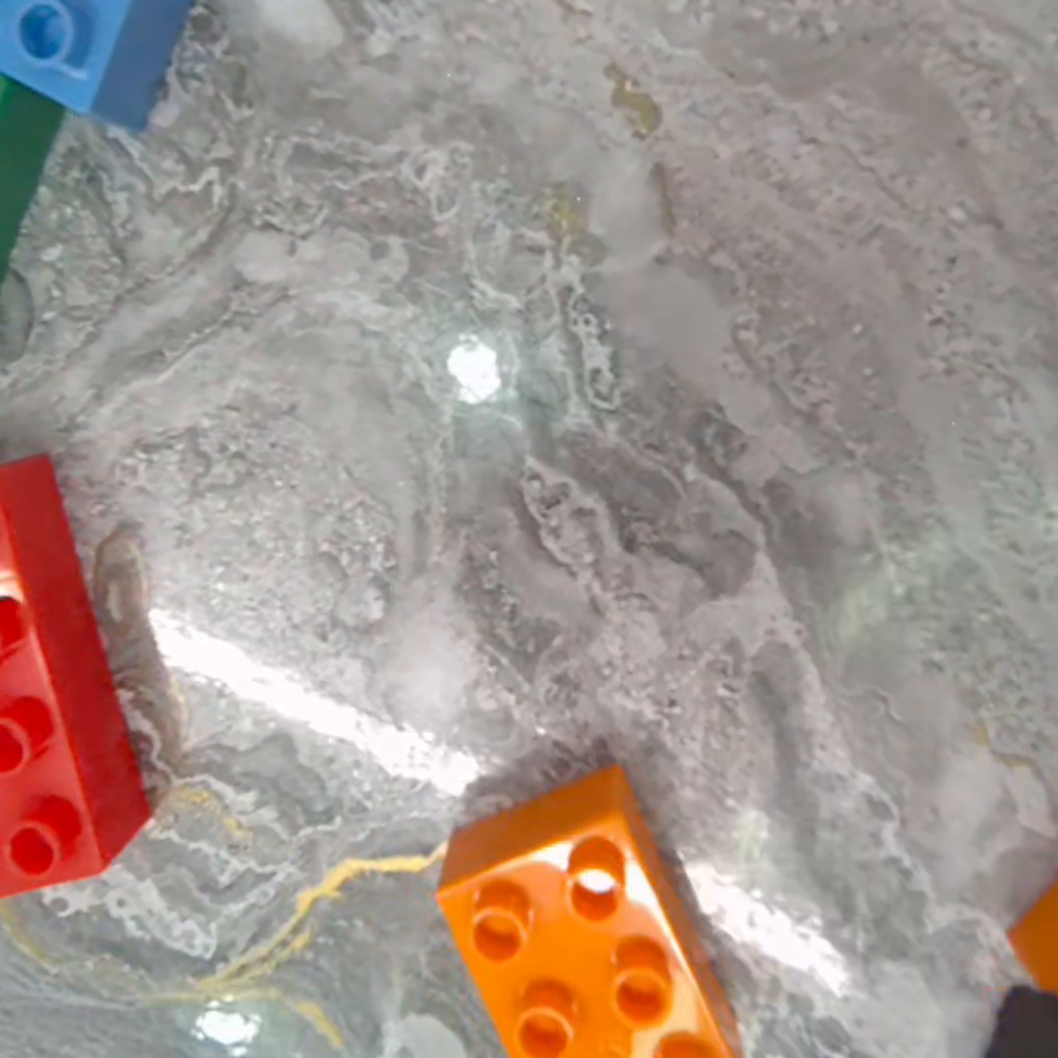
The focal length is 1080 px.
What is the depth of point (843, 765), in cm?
17.6
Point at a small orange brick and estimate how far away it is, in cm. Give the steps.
Pixel: (589, 964)
Edge pixels: (490, 1018), (696, 931)
Apparent span = √((696 - 490)² + (1018 - 931)²) = 224 px
Actual span ≈ 3.4 cm
Distance = focal length · actual span / apparent span = 1080 · 3.4 / 224 = 16.4 cm
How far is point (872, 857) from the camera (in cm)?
17.7
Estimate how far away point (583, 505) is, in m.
0.176
